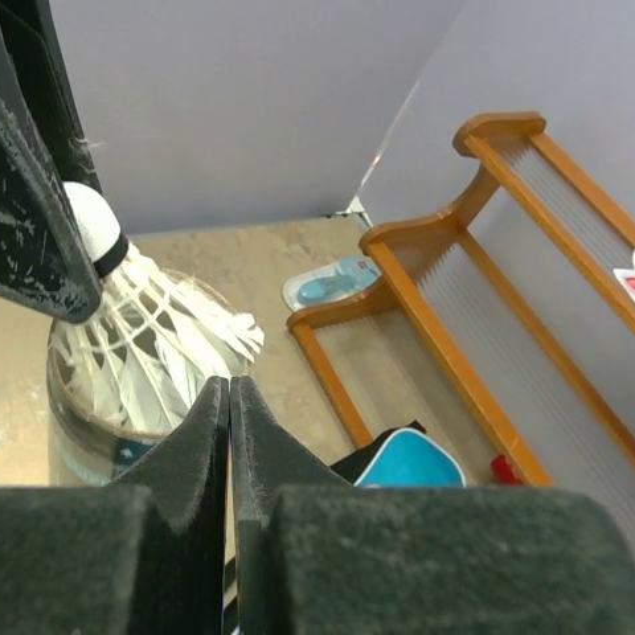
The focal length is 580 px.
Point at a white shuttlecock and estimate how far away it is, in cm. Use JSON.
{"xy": [160, 340], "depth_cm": 17.3}
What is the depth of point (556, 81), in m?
0.58
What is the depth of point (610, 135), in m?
0.54
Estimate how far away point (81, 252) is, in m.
0.14
